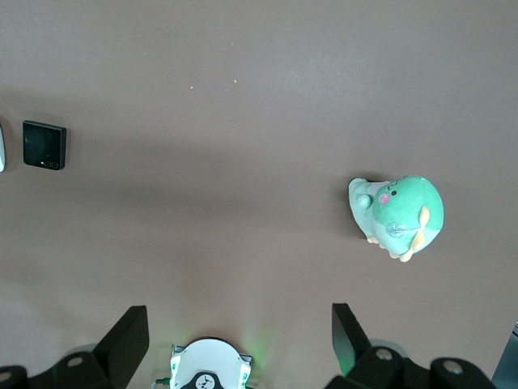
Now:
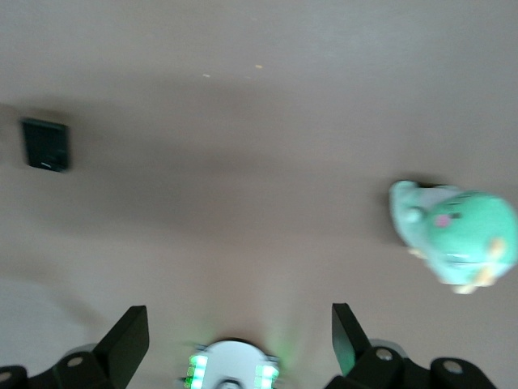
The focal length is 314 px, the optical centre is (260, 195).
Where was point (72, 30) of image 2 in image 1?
[79, 47]
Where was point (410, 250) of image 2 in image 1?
[367, 241]
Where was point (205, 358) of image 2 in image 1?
[183, 359]
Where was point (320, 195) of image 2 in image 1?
[288, 192]
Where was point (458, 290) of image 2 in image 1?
[402, 258]
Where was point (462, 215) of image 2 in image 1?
[398, 192]
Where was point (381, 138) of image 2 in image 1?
[337, 142]
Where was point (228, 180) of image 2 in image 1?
[208, 178]
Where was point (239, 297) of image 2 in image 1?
[215, 293]
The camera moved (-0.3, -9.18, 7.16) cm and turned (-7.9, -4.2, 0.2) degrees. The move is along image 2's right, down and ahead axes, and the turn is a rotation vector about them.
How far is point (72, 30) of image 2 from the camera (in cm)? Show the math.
Match in image 1: (79, 47)
Lens distortion: small
Corrected for the turn = (79, 47) rotated by (7.9, 4.2, -0.2) degrees = (95, -2)
Disparity in y = -2 - 30 = -32 px
Pixels from centre = -2 - 195 = -197 px
Depth = (focal length * move down - pixels from centre * move ahead) / disparity = (314 * (-9.18) - (-197) * 7.16) / (-32) = (-2882.52 - (-1410.52)) / (-32) = -1472 / (-32) = 46.0 cm
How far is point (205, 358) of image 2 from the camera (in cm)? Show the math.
Match in image 1: (183, 359)
Lens distortion: small
Corrected for the turn = (183, 359) rotated by (7.9, 4.2, -0.2) degrees = (211, 306)
Disparity in y = 306 - 358 = -52 px
Pixels from centre = 306 - 195 = 111 px
Depth = (focal length * move down - pixels from centre * move ahead) / disparity = (314 * (-9.18) - 111 * 7.16) / (-52) = (-2882.52 - 794.76) / (-52) = -3677.28 / (-52) = 70.7 cm
